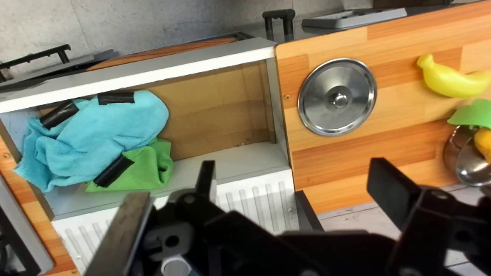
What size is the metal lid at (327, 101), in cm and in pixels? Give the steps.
True size: about 9.9 cm
Edge pixels: (300, 115), (374, 78)
Size in pixels = sqrt((374 - 300)^2 + (115 - 78)^2) = 83 px
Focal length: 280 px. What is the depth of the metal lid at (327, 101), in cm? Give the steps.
Depth = focal length * true size / size in pixels = 280 * 9.9 / 83 = 33.4 cm
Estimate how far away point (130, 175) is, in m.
0.368
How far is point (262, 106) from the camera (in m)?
0.435
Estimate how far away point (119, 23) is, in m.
0.871
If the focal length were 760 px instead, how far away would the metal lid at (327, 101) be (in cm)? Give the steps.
Depth = focal length * true size / size in pixels = 760 * 9.9 / 83 = 90.7 cm
